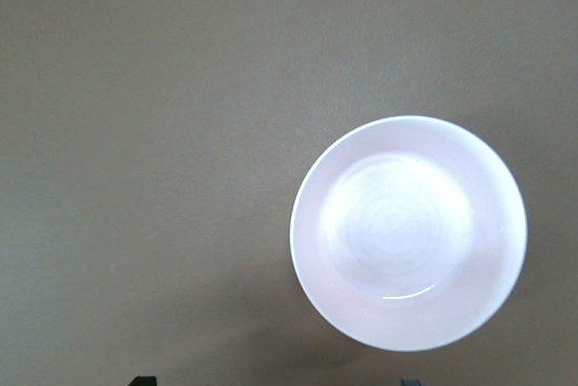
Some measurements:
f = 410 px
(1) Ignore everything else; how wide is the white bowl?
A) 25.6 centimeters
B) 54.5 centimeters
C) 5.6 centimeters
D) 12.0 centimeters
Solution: D)
